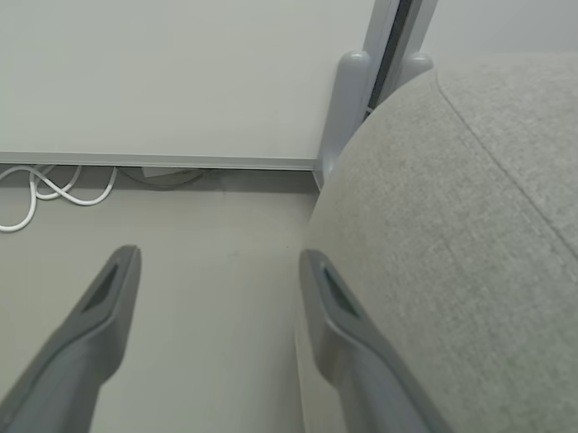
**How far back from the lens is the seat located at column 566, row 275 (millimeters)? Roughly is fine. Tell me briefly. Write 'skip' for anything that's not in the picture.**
132 millimetres from the camera.

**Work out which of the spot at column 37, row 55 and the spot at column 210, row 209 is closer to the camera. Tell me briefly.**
The spot at column 37, row 55 is nearer the lens.

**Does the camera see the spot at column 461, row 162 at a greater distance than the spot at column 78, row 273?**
Nope

